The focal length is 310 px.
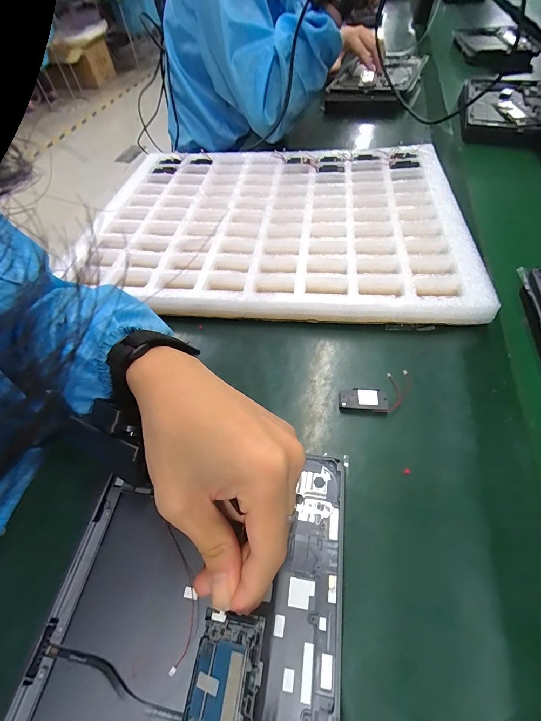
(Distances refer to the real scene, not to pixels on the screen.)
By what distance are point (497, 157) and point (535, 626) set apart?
26.32 inches

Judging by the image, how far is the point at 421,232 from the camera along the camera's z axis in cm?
36.5

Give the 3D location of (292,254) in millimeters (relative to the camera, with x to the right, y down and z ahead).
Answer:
(26, -127, 371)

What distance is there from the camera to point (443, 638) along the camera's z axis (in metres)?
0.19

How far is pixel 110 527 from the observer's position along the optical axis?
21.4 centimetres

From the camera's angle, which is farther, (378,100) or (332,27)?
(378,100)

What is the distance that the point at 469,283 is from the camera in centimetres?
30.4

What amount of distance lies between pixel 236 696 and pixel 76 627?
0.383 feet

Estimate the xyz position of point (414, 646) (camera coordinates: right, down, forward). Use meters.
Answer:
(0.087, 0.172, 0.186)

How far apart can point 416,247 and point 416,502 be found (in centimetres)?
27.3

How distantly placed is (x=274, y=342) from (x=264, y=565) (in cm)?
21.0

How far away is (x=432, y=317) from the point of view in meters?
0.30

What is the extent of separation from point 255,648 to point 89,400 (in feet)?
0.64

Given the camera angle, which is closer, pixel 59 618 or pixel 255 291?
pixel 59 618

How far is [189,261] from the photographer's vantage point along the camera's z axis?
37.9 cm

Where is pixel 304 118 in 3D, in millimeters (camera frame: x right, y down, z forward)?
(70, -490, 627)

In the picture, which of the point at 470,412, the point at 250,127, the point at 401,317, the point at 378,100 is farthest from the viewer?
the point at 250,127

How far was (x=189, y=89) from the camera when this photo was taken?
27.12 inches

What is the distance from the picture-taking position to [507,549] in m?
0.20

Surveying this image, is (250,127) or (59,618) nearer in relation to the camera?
(59,618)

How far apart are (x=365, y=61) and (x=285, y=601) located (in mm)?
1032

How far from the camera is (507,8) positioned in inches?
43.27

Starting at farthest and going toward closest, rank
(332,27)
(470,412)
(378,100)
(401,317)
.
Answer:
1. (378,100)
2. (332,27)
3. (401,317)
4. (470,412)
